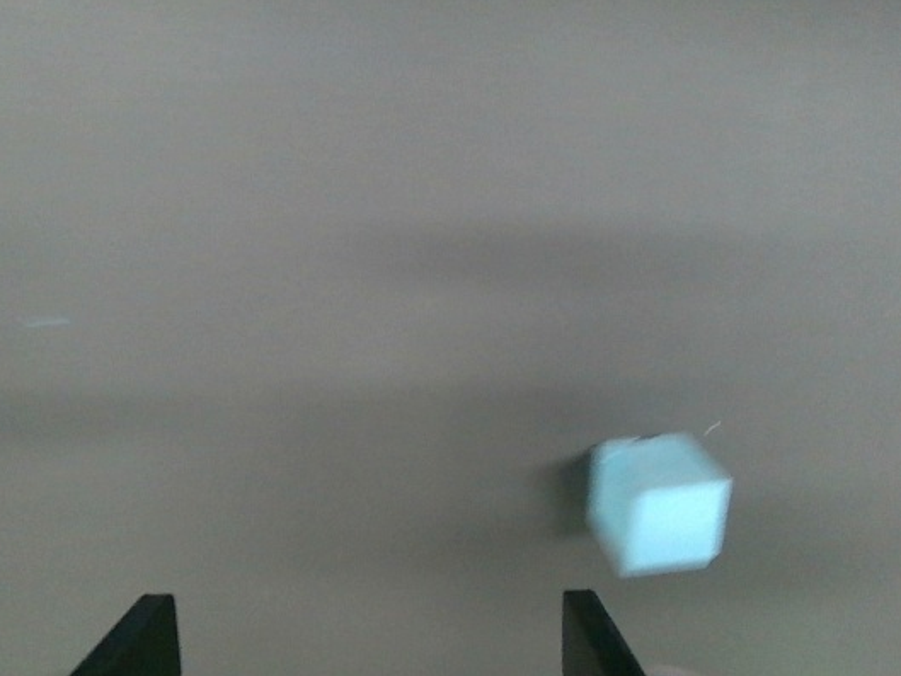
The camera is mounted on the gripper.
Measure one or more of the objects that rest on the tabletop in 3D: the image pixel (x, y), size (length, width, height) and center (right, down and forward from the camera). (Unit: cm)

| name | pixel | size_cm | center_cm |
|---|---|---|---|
| light blue cube | [658, 504] | [6.5, 6.4, 6.5] | [12.8, 10.2, 42.3] |

